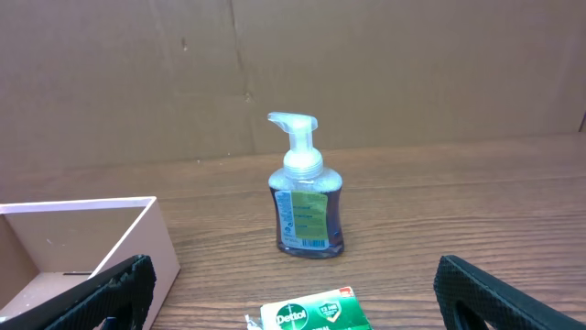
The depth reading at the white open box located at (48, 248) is 35.0 centimetres.
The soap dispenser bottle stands 16.3 centimetres high.
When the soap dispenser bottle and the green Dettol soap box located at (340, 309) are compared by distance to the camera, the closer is the green Dettol soap box.
